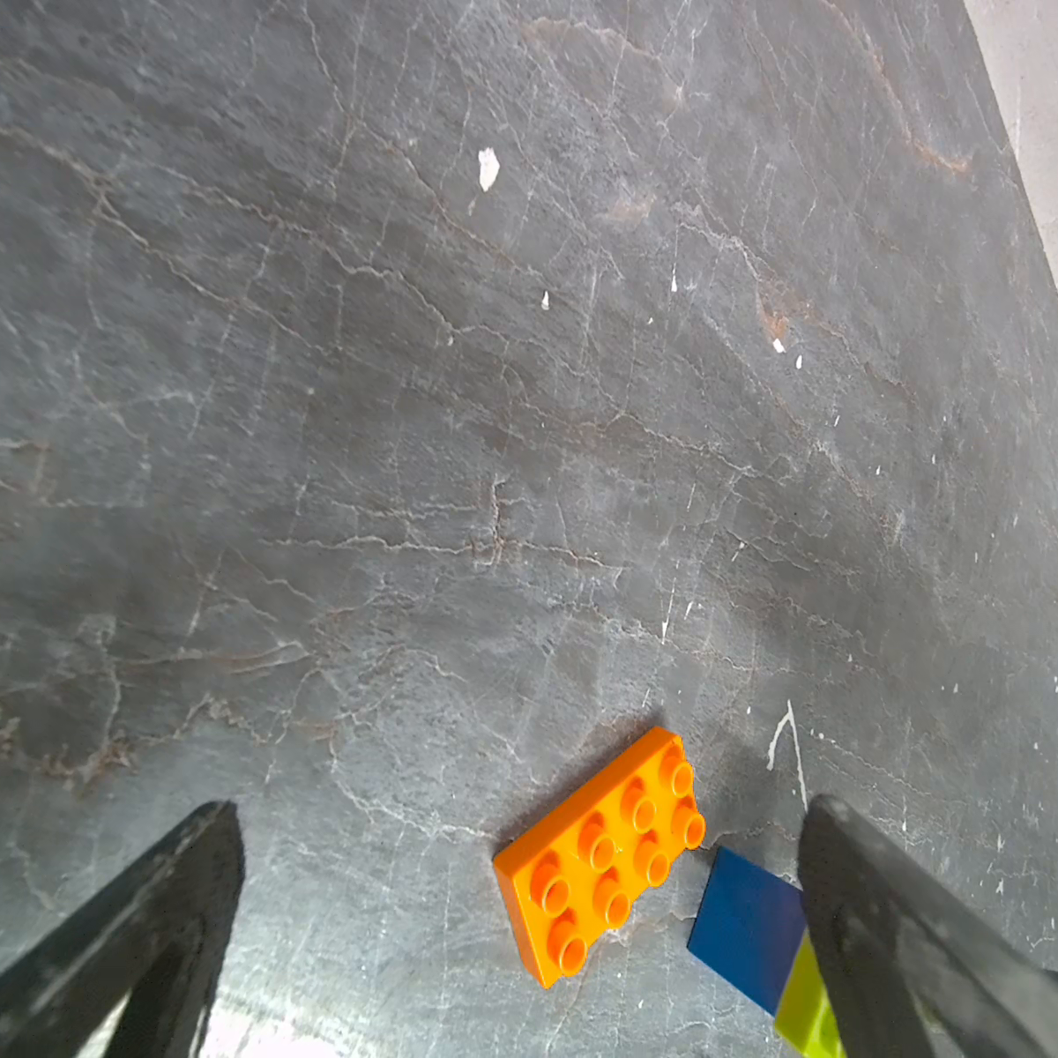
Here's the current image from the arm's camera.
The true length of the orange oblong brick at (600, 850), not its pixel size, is 6 centimetres.
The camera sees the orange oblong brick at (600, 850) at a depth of 16 centimetres.
